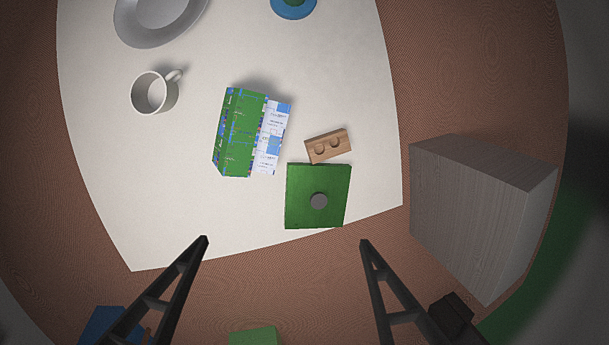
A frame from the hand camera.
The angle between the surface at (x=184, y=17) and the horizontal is 22°.
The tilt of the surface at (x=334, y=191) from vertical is 90°.
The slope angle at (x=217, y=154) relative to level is 65°.
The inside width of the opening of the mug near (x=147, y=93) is 7 centimeters.
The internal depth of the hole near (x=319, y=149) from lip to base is 1 centimeter.
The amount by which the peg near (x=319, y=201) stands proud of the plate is 1 centimeter.
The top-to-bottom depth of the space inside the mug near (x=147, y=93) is 6 centimeters.
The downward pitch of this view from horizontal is 69°.
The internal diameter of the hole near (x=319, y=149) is 2 centimeters.
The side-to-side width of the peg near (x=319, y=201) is 4 centimeters.
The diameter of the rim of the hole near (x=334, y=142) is 2 centimeters.
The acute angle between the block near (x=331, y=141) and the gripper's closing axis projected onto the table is 18°.
